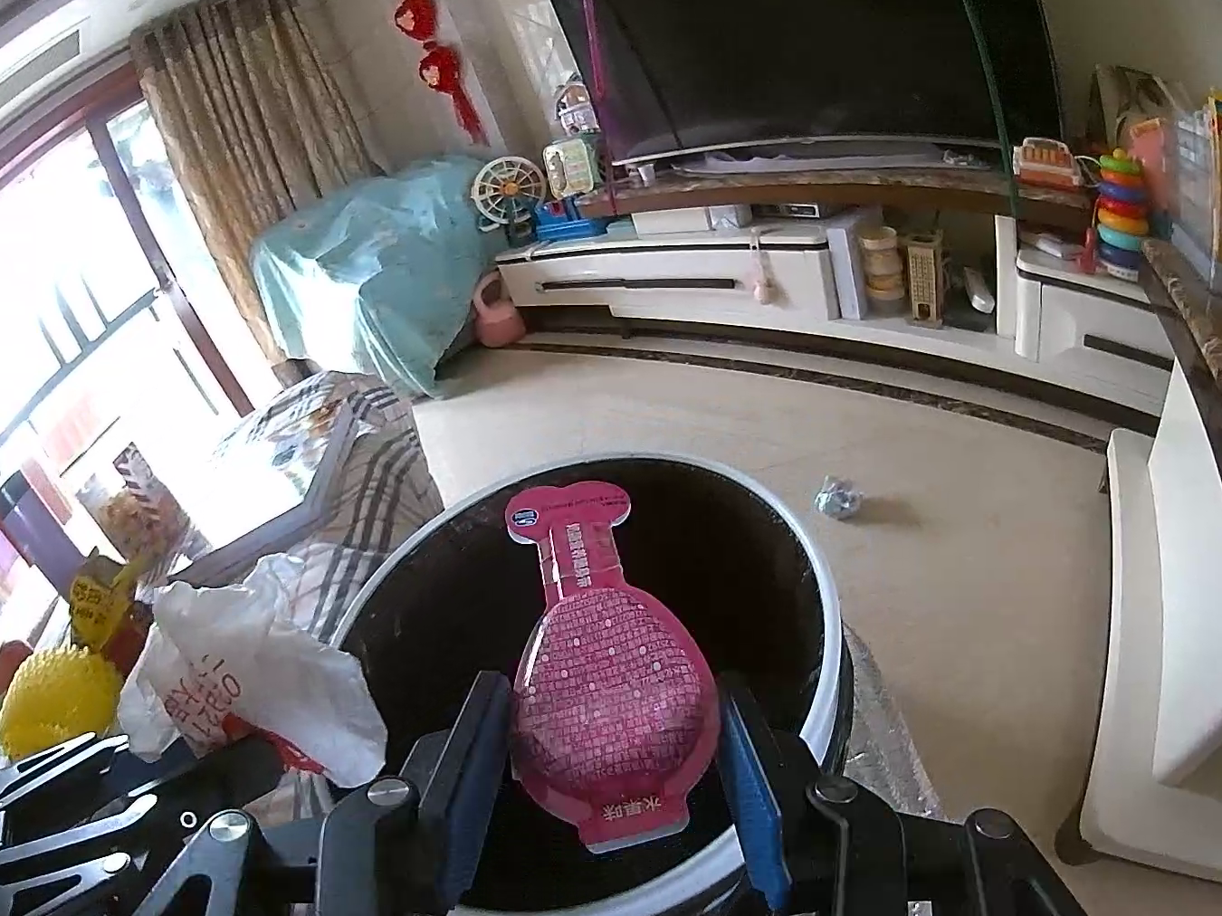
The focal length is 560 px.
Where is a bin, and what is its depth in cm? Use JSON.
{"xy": [830, 645], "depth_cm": 14.9}
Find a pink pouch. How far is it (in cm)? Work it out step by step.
Pixel: (608, 682)
Opposite edges: (517, 669), (707, 663)
Apparent size = √((707 − 517)² + (669 − 663)²) = 190 px
Actual size ≈ 4.1 cm
Depth = focal length × actual size / apparent size = 560 × 4.1 / 190 = 12.1 cm
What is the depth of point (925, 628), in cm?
65.6
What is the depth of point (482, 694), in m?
0.105
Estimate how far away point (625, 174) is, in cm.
134.0
